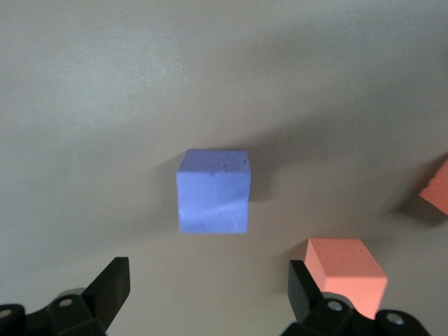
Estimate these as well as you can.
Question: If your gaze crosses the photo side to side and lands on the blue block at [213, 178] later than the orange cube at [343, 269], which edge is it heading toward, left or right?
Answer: Left.

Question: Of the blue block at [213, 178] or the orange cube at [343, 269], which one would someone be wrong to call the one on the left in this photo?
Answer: The orange cube.

